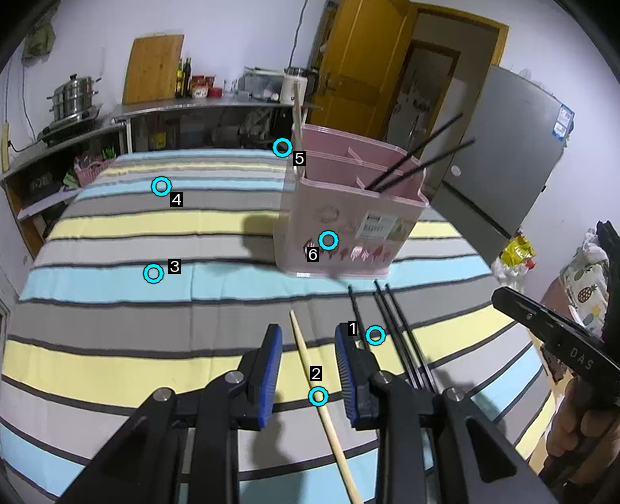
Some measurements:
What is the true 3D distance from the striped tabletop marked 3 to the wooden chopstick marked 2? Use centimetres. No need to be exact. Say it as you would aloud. Twenty centimetres.
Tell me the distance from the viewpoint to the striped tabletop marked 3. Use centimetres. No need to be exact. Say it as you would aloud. Twenty-one centimetres.
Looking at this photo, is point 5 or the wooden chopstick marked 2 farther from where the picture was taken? Point 5.
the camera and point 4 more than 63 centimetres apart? No.
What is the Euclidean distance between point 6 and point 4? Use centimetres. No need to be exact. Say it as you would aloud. Twenty-nine centimetres.
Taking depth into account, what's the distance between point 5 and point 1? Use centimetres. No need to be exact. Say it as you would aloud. One hundred fifty-seven centimetres.
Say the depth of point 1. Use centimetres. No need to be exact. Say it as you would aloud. Twenty-three centimetres.
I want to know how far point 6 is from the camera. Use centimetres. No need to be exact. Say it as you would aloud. Twenty-five centimetres.
